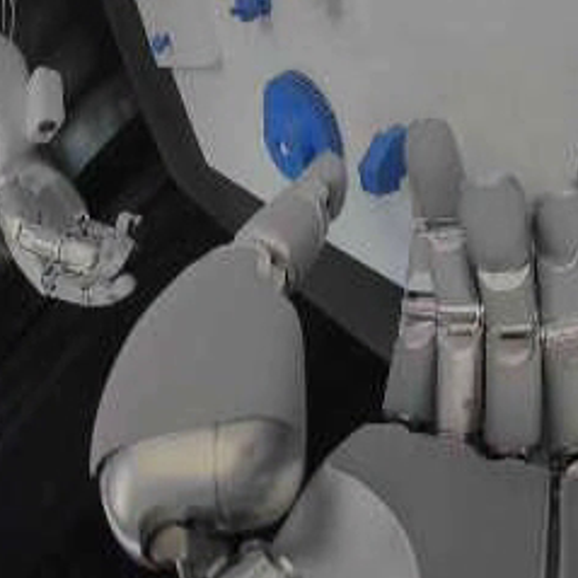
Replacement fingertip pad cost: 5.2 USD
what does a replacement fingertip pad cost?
5.2 USD

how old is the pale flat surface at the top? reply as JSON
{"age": null, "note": "can't tell from a photo"}

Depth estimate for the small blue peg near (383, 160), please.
Estimated at 4.8 inches.

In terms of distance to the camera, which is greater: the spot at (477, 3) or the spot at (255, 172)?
That would be the spot at (255, 172).

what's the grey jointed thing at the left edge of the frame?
It looks like another robotic hand with curled fingers.

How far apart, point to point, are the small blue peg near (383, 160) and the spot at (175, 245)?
41.7 inches or so.

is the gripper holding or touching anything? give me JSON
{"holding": null, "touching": "appears to be touching a blue piece with the thumb", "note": "can't tell if it's gripped"}

